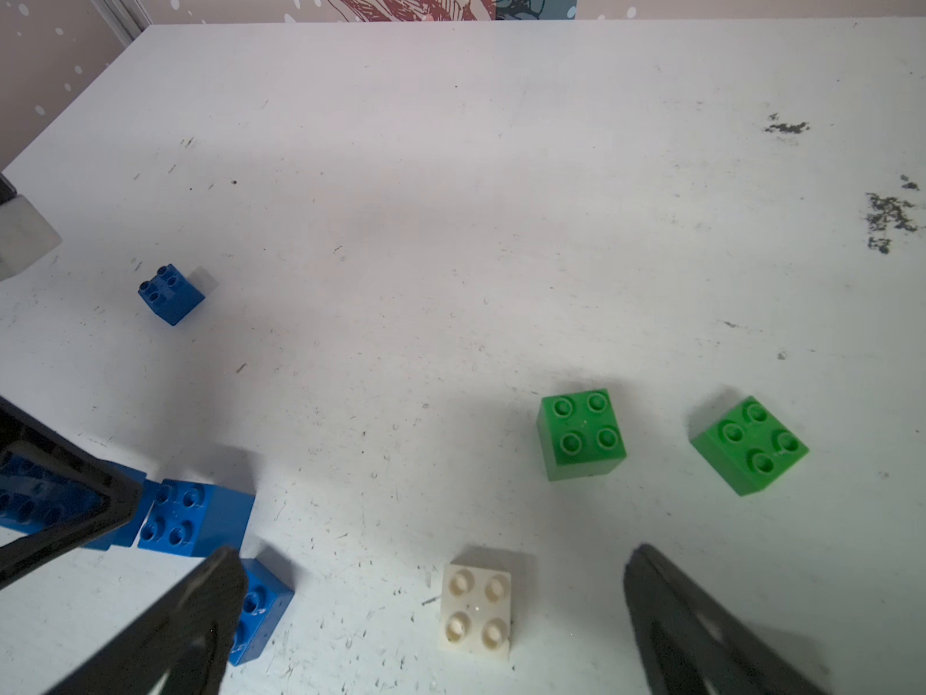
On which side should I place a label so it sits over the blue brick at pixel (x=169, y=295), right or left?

Left

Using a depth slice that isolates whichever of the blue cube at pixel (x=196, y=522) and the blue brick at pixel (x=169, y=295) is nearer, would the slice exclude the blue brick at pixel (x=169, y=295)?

Yes

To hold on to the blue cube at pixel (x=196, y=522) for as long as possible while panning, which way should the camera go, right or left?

Left

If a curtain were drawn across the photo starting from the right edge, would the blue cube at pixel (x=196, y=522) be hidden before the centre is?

No

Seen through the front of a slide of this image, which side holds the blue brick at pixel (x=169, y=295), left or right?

Left

